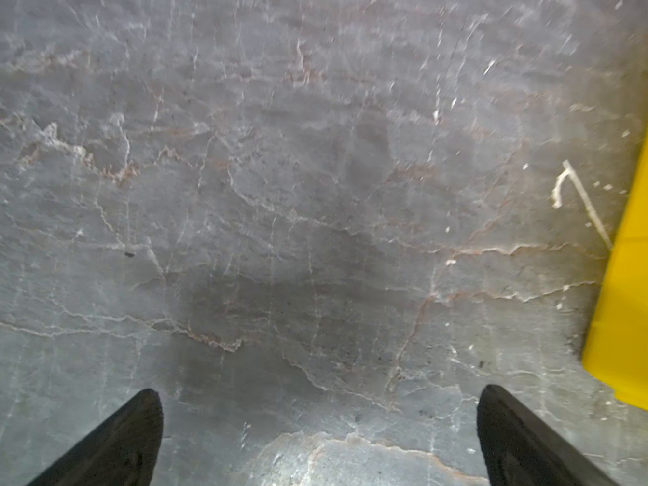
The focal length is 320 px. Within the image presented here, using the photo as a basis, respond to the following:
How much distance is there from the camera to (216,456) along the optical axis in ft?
0.422

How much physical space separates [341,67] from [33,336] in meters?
0.170

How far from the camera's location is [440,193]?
0.524ft

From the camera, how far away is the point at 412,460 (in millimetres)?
141

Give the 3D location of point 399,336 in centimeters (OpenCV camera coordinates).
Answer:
(3.4, 3.9, 14.7)

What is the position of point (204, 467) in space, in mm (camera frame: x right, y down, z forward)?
(-46, 81, 127)

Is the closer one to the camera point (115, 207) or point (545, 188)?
point (115, 207)

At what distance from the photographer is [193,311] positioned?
134 millimetres

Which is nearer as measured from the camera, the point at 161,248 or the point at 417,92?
the point at 161,248

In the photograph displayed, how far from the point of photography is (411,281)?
151mm

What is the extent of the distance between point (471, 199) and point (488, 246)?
0.077 feet

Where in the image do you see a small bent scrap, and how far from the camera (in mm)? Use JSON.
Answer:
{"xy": [594, 216], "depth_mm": 173}

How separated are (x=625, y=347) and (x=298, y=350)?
0.465 feet

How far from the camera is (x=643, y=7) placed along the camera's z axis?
0.201m

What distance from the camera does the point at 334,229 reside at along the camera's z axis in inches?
5.85

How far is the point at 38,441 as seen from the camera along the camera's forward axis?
0.119m

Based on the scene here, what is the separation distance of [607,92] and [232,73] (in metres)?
0.210

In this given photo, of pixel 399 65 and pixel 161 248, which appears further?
pixel 399 65
